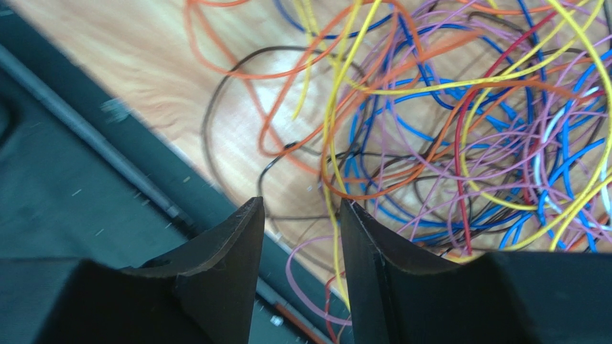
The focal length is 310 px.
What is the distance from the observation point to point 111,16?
0.18 metres

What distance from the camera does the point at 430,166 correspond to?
6.54 inches

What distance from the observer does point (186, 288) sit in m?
0.05

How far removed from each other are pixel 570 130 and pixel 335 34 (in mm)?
127

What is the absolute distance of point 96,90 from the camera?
20.0cm

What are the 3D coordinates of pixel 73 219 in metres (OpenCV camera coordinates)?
(-0.151, 0.032, 0.201)

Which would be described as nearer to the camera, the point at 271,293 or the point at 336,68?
the point at 336,68

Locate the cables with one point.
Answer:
(445, 121)

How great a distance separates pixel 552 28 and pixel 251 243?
171 millimetres

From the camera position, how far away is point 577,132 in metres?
0.15

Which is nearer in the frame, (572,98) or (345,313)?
(572,98)

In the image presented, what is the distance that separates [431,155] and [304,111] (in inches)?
2.88

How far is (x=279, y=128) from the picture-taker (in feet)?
0.58

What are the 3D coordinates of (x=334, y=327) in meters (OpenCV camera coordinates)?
(0.021, 0.102, 0.200)

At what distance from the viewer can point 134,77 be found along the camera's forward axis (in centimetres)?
18.2

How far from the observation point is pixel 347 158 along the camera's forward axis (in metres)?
0.17

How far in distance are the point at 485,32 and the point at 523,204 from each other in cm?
8.9

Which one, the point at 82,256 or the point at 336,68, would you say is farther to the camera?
the point at 82,256
